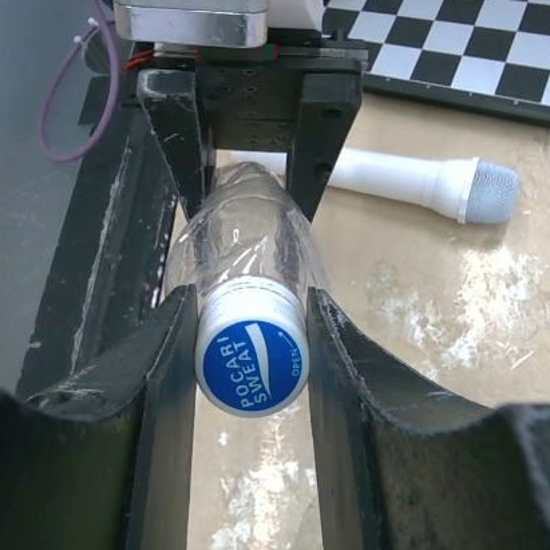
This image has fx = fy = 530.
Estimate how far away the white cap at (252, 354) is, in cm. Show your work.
Actual size: about 3.6 cm
Edges: (252, 276), (252, 416)
Size in pixels = 416 - 276 = 140 px
Distance = focal length * actual size / size in pixels = 530 * 3.6 / 140 = 13.6 cm
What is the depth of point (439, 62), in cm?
45.3
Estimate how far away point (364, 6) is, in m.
0.51
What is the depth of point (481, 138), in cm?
43.5
